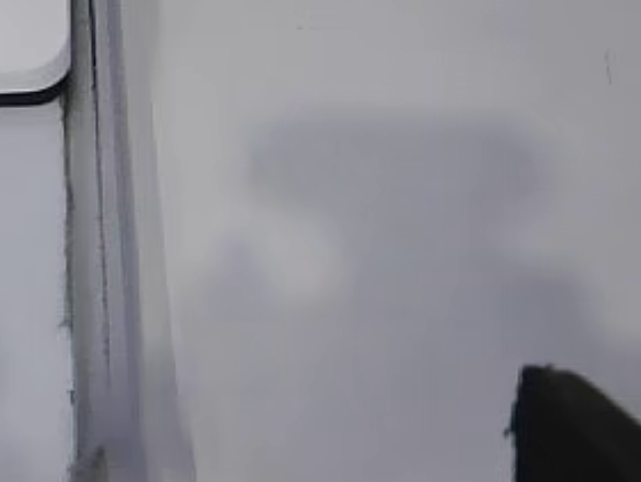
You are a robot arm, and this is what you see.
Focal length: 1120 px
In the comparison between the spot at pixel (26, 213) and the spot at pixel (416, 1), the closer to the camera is the spot at pixel (26, 213).
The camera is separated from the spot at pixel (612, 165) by forty-one centimetres.
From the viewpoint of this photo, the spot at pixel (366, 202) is thirty-nine centimetres away.
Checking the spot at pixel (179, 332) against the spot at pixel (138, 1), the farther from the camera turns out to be the spot at pixel (138, 1).
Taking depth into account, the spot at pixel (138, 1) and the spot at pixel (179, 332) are fifteen centimetres apart.
